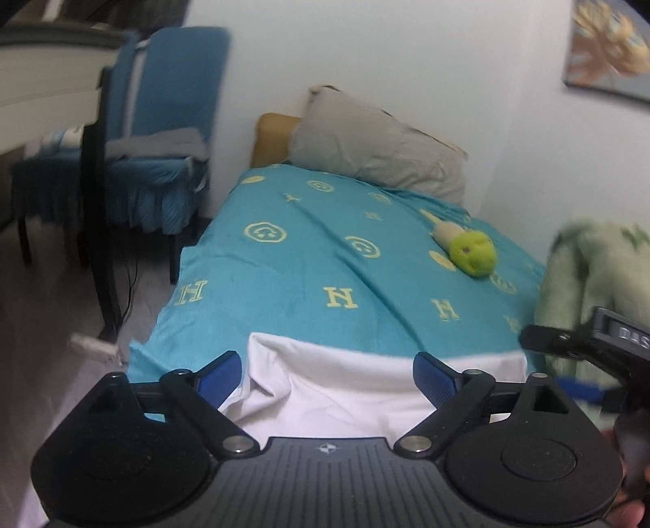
The green plush toy located at x=473, y=252 further away than the grey pillow located at x=378, y=150?
no
From where this photo was taken, how far away is the turquoise sheet located at x=309, y=260? Give it in cm.
approximately 48.6 cm
Along the viewing direction, how far away is the blue covered chair located at x=177, y=88? Give it in cm.
approximately 90.7 cm
So how far away from us is point x=491, y=384 in this picture? Give it in cm.
approximately 8.6 cm
What is the distance between the blue covered chair located at x=177, y=88 and the pale green fuzzy blanket located at x=589, y=268, measured point to point? Give it in cm.
approximately 138.9 cm
What's the camera's distance to the pale green fuzzy blanket located at x=589, y=268? Give it in cm.
approximately 36.1 cm
